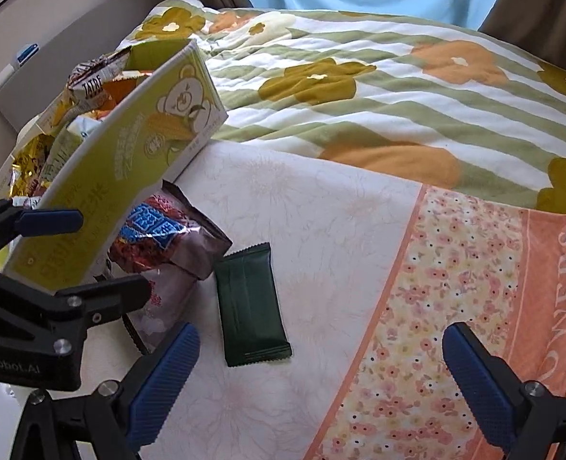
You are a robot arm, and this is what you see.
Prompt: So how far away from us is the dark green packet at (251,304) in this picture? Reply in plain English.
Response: Maybe 22cm.

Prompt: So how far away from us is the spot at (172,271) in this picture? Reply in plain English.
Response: Maybe 20cm.

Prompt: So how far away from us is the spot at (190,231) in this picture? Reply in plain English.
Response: Maybe 20cm.

